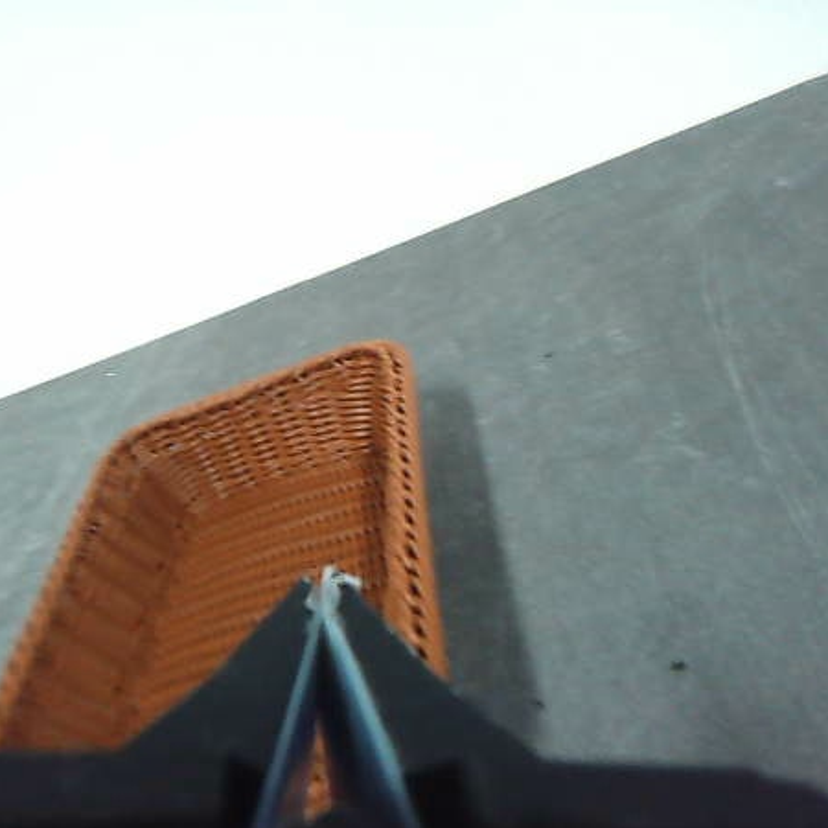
**In the direction the gripper is pointing, how far off is the basket at x=223, y=532?**
31.0 cm

**To grab the basket at x=223, y=532, do I steer left or right?**
left

